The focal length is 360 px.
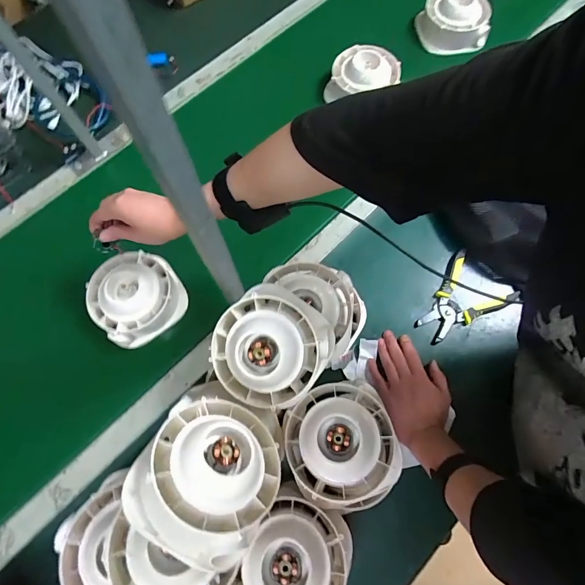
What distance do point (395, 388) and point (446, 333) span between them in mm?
128

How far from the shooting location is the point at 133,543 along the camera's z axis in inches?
13.57

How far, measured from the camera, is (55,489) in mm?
513

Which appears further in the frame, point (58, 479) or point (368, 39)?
point (368, 39)

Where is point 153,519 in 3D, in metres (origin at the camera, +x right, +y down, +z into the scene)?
(-0.125, 0.204, 0.330)

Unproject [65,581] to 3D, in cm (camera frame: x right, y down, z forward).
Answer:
(-23.6, 30.1, 38.4)

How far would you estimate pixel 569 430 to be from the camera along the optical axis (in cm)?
29.3

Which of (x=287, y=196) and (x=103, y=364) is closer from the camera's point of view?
(x=287, y=196)

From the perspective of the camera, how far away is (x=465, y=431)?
0.604m

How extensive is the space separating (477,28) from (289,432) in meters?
0.833

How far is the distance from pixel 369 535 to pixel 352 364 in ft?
0.754

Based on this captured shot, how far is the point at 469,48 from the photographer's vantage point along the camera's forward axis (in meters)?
0.746

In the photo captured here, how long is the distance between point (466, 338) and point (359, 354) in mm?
171

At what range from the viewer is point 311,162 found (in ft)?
1.155

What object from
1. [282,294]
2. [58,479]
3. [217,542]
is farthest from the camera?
[58,479]

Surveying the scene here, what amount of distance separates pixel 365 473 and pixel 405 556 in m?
0.175

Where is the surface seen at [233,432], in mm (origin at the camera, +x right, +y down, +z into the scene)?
(-60, 143, 374)

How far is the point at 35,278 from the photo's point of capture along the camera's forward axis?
69.7 centimetres

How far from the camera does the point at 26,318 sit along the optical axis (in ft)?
2.296

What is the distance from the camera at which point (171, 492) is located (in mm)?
321

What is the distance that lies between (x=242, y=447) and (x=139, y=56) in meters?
0.333

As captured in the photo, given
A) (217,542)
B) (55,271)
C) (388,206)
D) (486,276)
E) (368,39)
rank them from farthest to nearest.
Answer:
(368,39), (55,271), (486,276), (388,206), (217,542)

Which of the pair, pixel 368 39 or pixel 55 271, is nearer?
pixel 55 271
